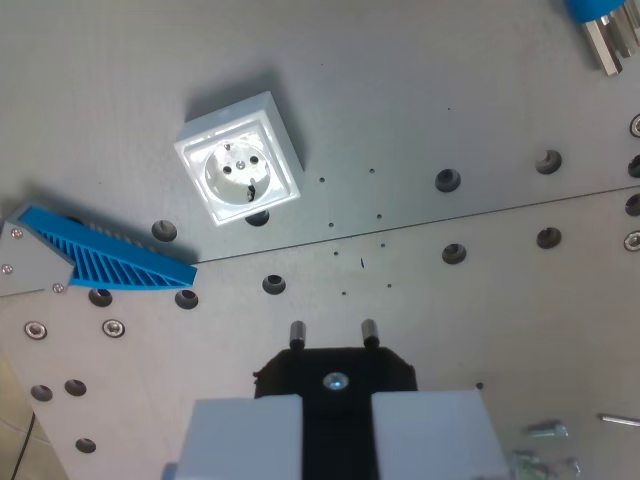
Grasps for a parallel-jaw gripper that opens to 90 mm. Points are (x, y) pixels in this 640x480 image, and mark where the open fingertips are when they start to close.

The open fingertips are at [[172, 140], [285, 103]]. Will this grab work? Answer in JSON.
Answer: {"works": true}

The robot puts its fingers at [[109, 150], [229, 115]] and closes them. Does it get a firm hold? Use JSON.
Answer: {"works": false, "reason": "finger_hits_object"}

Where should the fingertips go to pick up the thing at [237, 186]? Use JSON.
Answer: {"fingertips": [[186, 176], [302, 134]]}

